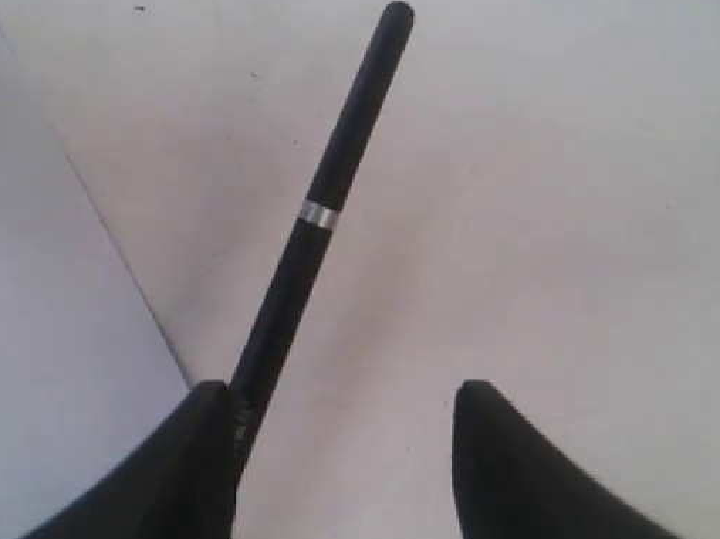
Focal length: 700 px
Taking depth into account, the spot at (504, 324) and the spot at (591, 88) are 70 mm apart.
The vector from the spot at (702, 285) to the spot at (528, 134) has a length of 61 mm.
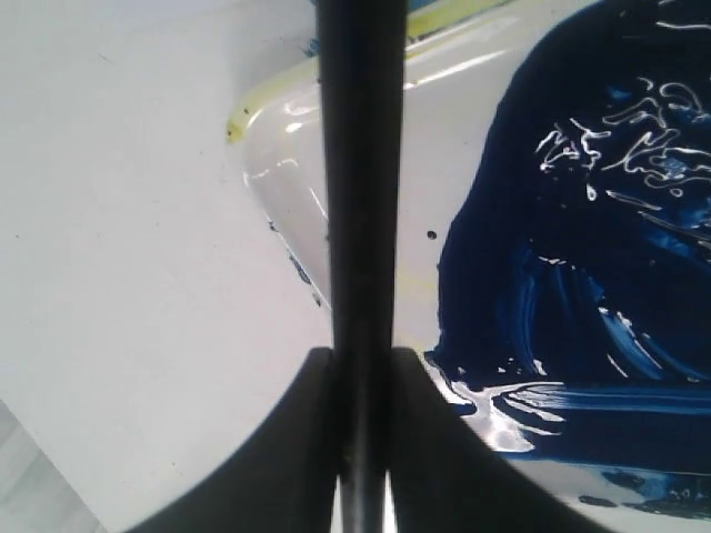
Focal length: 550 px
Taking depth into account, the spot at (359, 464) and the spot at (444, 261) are 83 mm apart.
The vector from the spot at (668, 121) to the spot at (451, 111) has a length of 49 mm.
